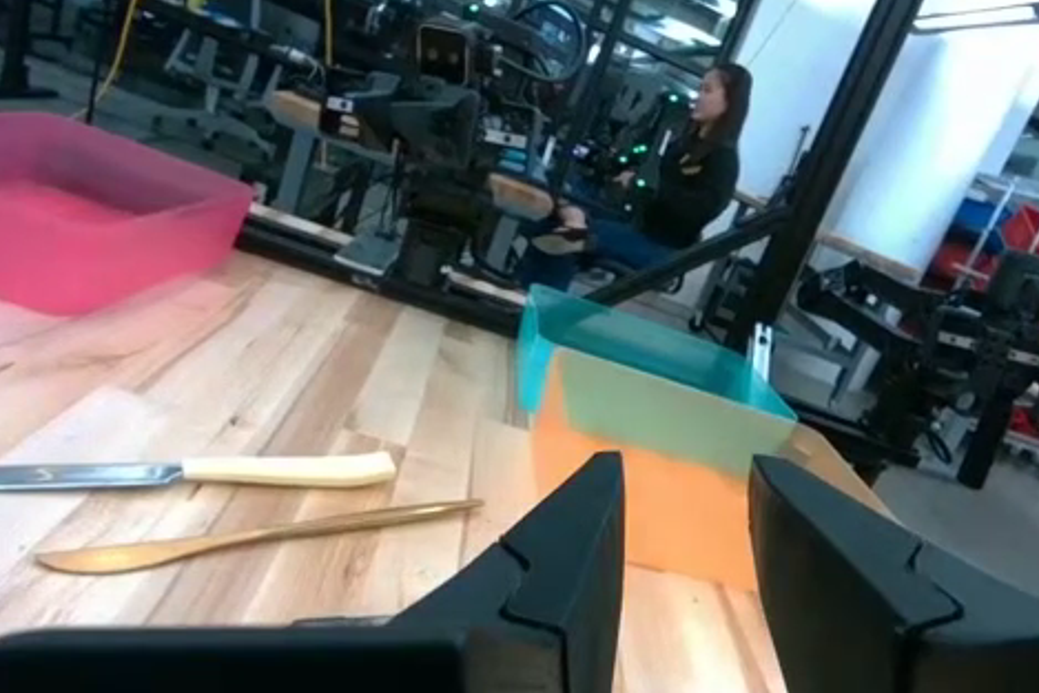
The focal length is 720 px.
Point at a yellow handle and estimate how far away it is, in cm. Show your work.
Position in the image: (357, 470)
Edges: (185, 475), (395, 468)
Size in the image = sqrt((395 - 185)^2 + (475 - 468)^2) = 210 px
Actual size ≈ 11.3 cm
Depth = focal length * actual size / size in the image = 720 * 11.3 / 210 = 38.7 cm
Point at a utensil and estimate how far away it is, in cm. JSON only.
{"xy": [127, 559], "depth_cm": 30.2}
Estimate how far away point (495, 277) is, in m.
0.846
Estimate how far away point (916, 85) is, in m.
3.848
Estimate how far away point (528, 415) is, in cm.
60.3
